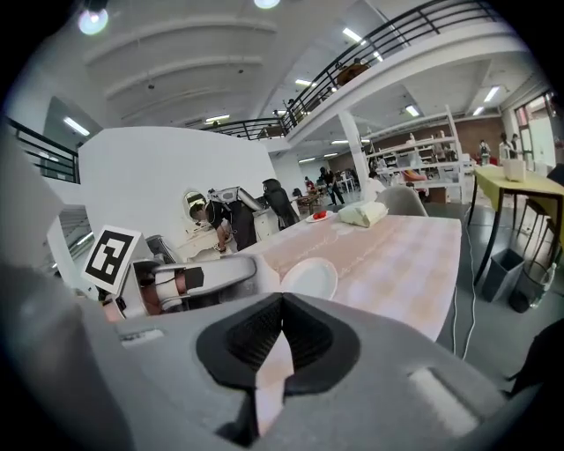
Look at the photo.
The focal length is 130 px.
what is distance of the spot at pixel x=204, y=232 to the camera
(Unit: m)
I'd say 1.91m.
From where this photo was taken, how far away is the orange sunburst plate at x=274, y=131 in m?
I'd need a view that shows the orange sunburst plate, and this one doesn't.
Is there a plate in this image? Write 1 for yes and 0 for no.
1
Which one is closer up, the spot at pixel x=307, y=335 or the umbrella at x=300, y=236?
No umbrella in view, so I can't say.
